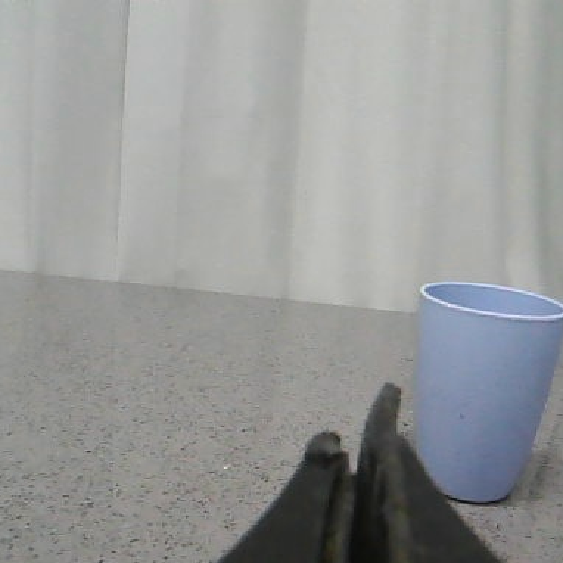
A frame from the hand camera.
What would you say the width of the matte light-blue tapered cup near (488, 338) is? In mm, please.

I'd put it at 66 mm.

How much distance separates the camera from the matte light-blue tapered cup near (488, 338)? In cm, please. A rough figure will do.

Roughly 35 cm.

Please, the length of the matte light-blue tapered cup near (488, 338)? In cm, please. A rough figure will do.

close to 12 cm

